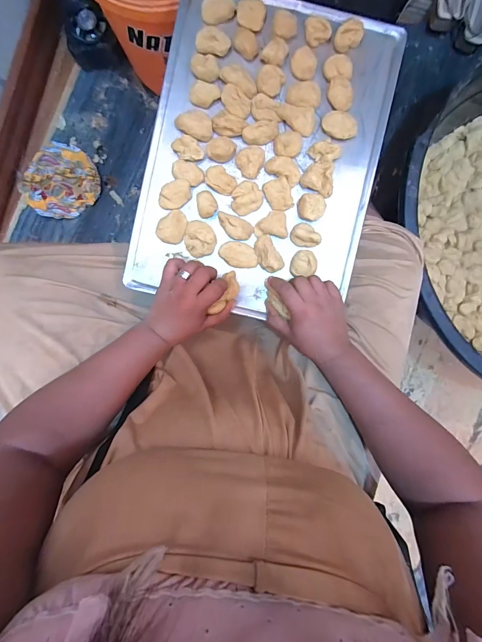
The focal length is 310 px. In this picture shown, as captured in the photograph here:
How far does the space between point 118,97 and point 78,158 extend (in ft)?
0.62

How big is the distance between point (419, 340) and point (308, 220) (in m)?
0.54

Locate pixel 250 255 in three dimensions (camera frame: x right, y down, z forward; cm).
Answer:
(1.3, -9.8, 45.1)

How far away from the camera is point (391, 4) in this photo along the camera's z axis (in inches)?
24.58

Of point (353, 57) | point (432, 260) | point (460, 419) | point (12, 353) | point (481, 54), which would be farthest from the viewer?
point (460, 419)

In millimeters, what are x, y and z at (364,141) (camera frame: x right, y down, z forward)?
(181, -265, 439)

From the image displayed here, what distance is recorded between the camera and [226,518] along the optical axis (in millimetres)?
224

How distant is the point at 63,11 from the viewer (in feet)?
2.16

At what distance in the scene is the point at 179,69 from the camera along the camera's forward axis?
419mm

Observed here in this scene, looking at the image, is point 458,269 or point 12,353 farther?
point 458,269

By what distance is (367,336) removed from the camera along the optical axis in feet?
1.50

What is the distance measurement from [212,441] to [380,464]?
217mm

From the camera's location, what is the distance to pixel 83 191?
75.2cm

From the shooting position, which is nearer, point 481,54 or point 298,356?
point 298,356

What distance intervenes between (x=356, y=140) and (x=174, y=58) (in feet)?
0.94

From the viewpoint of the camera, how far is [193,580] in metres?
0.19

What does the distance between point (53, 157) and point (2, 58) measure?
0.657ft

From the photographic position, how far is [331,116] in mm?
429

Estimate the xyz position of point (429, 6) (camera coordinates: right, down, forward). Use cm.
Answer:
(45.1, -75.4, 69.6)

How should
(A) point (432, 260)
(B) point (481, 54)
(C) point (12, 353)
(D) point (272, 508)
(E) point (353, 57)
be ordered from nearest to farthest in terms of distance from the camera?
(D) point (272, 508) → (C) point (12, 353) → (E) point (353, 57) → (B) point (481, 54) → (A) point (432, 260)

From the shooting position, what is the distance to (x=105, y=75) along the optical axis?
72.8cm

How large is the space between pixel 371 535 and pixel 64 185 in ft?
2.94

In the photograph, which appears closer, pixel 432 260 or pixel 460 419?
pixel 432 260
